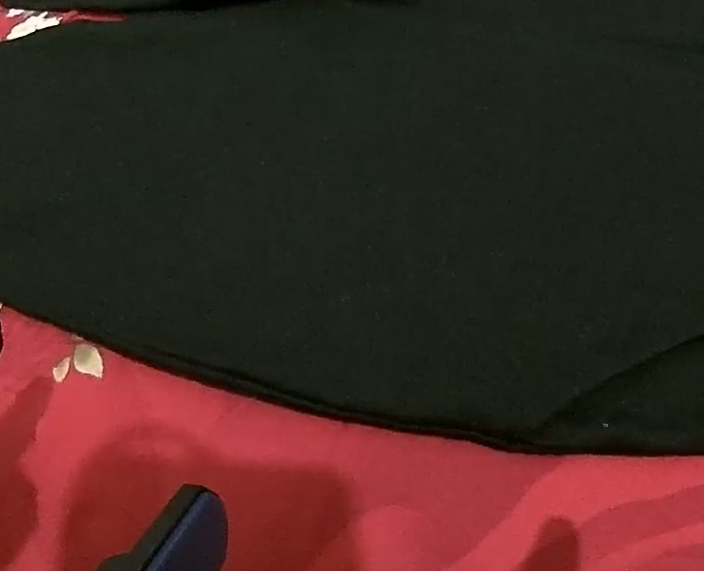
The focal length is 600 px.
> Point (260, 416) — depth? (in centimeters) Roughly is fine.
That's 19 centimeters.
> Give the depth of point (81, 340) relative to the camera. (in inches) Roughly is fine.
Roughly 9 inches.
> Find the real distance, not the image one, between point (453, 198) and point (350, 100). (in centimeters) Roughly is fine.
I'd say 7 centimeters.
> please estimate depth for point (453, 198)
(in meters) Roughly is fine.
Close to 0.21 meters.
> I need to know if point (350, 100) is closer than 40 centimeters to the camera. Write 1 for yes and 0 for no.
1
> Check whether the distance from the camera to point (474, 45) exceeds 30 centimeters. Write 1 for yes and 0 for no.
0
